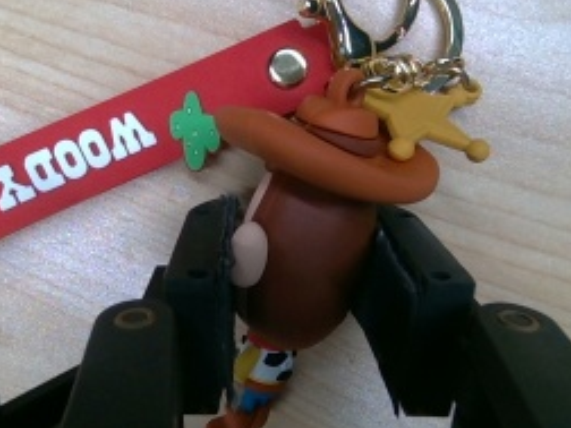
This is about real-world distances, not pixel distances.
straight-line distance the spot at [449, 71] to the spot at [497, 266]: 2 inches.
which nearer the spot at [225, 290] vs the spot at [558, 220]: The spot at [225, 290].
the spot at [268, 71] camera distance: 3 inches.
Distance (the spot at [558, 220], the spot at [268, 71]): 3 inches.
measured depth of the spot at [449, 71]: 3 inches.
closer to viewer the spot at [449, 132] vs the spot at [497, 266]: The spot at [449, 132].
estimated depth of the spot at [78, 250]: 4 inches.
